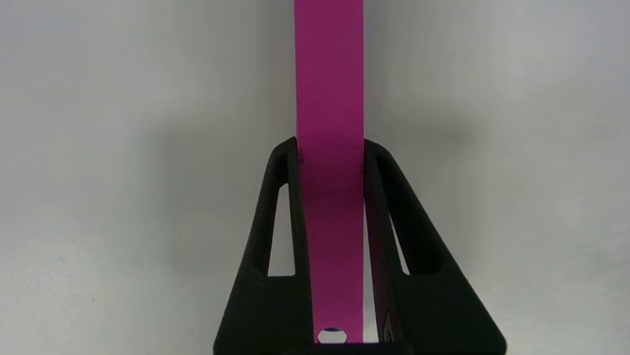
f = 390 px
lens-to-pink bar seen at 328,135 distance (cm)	10.9
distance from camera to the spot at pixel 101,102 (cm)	12.5
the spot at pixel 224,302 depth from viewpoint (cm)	13.8
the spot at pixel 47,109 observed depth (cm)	12.5
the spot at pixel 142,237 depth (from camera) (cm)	13.3
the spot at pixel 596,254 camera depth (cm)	14.0
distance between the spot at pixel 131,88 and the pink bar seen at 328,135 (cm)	6.8
